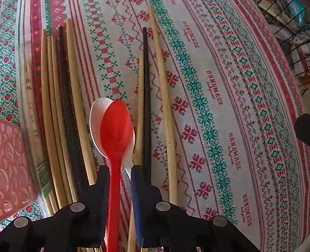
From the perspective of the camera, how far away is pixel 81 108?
15.3 cm

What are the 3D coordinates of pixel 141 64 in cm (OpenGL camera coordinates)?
(-1.2, 5.9, -17.4)

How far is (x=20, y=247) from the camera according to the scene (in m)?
0.04

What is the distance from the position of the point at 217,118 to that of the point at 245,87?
2.53 inches

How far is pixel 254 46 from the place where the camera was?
0.23 m

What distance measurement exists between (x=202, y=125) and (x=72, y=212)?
0.15m

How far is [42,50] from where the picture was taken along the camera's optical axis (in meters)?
0.15

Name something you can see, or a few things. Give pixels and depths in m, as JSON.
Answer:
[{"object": "red spoon", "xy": [115, 128], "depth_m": 0.147}, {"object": "white spoon", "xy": [97, 108], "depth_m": 0.142}]

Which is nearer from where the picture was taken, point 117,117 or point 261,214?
point 117,117

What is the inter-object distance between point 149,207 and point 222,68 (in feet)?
0.61

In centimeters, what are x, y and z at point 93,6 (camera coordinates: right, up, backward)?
(-6.6, 14.1, -17.7)

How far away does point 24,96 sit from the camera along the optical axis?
0.14 metres

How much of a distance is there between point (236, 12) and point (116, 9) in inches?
7.71

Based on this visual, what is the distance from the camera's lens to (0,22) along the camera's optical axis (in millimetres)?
140

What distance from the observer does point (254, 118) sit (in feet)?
0.68

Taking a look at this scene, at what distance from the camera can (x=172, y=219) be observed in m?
0.07

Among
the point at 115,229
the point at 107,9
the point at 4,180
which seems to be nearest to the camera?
the point at 4,180

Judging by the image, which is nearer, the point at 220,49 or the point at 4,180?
the point at 4,180
